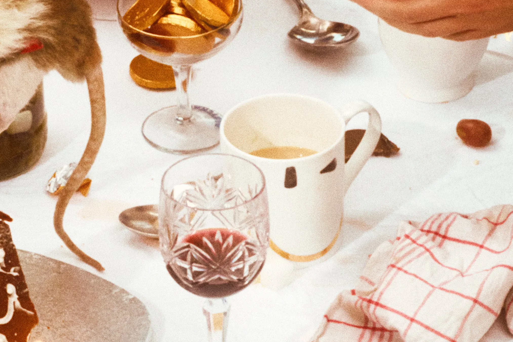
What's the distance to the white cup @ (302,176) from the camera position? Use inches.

47.6 in

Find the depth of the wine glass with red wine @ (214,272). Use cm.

110.1 cm

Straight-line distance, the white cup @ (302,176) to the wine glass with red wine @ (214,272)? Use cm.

13.7 cm

